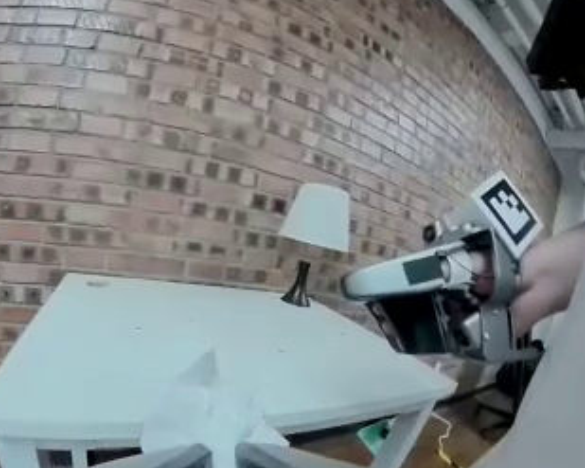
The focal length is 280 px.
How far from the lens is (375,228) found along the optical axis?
1.209m

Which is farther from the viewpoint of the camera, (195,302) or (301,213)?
(301,213)

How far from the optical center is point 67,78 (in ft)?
1.953

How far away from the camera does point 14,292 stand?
541 mm

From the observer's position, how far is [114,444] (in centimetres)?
20.0

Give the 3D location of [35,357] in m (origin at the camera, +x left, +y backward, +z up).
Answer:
(0.319, -0.242, -0.144)

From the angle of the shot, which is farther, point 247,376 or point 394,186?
point 394,186

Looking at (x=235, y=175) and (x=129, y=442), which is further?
(x=235, y=175)

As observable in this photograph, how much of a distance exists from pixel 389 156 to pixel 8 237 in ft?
4.413

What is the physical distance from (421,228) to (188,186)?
106.8cm

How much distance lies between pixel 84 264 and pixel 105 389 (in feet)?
1.833

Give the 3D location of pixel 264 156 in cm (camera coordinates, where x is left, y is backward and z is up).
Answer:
(8.3, -91.7, 24.5)

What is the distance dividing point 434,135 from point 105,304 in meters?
1.488

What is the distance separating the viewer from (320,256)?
42.43 inches

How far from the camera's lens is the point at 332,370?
1.500 ft

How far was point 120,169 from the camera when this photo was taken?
693mm

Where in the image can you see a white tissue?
[205,415]

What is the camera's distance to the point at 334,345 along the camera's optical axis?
0.582 metres
